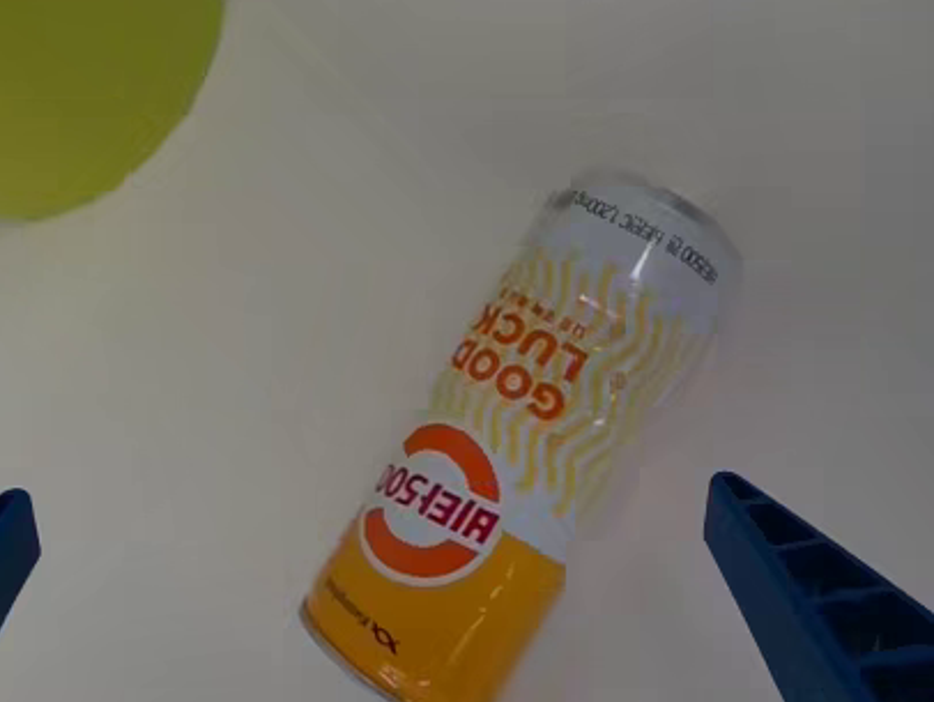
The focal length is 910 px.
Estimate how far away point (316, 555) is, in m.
0.270
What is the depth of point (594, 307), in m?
0.212
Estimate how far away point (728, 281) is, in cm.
22.0
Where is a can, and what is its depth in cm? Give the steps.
Position in the image: (516, 445)
Opposite edges: (376, 689), (674, 194)
Apparent size = sqrt((674 - 376)**2 + (689 - 194)**2) = 578 px
Actual size ~ 13.3 cm
Depth = focal length * actual size / apparent size = 910 * 13.3 / 578 = 20.9 cm
